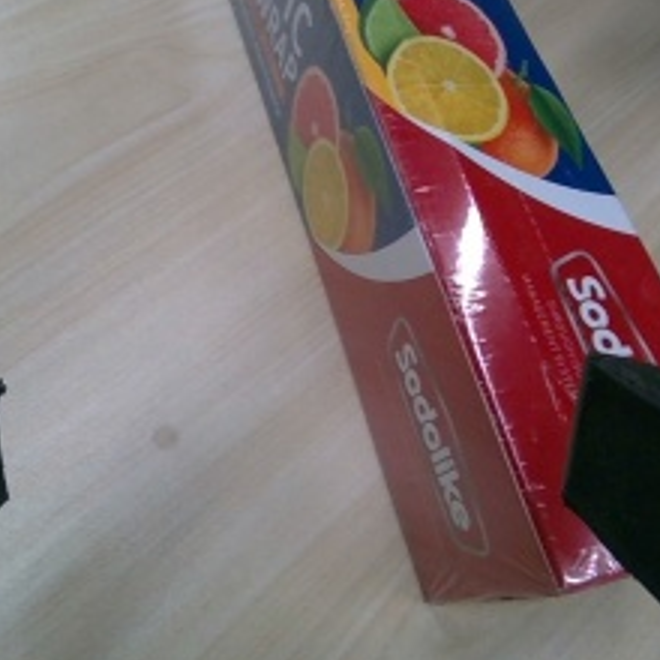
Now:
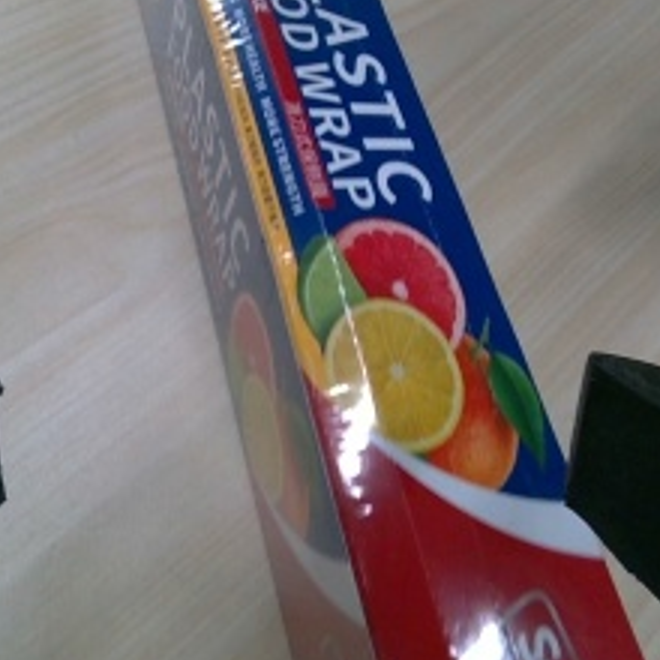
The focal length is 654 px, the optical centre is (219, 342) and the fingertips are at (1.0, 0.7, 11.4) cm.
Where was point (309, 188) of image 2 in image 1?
out of view
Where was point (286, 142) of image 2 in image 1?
out of view
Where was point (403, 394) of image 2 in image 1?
[456, 102]
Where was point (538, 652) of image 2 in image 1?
[586, 292]
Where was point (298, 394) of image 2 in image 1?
[364, 114]
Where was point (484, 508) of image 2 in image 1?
[532, 188]
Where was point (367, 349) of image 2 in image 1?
[423, 68]
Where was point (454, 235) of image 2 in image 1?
[492, 1]
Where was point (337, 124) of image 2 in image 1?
out of view
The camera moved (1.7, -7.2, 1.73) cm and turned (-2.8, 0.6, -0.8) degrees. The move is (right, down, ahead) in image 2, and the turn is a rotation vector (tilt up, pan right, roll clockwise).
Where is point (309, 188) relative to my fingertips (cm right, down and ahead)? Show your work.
Same point in image 1: out of view, so can't triangulate
Estimated depth ≈ 14.2 cm
Right of the camera = (x - centre x) * depth / focal length = (309 - 219) * 14.2 / 654 = 2.0 cm
Down from the camera = (y - centre y) * depth / focal length = (188 - 342) * 14.2 / 654 = -3.3 cm
Offset = (right, down, depth) - fingertips = (2.0, -3.3, 14.2) - (1.0, 0.7, 11.4) = (1.0, -4.0, 2.8) cm
Is that point where the fingertips would close? no
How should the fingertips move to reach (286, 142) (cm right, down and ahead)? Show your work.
Same point in image 1: out of view, so can't triangulate
Estimated depth ≈ 14.6 cm
Right of the camera = (x - centre x) * depth / focal length = (286 - 219) * 14.6 / 654 = 1.5 cm
Down from the camera = (y - centre y) * depth / focal length = (142 - 342) * 14.6 / 654 = -4.5 cm
Offset = (right, down, depth) - fingertips = (1.5, -4.5, 14.6) - (1.0, 0.7, 11.4) = (0.5, -5.2, 3.2) cm
Is that point where the fingertips would close? no
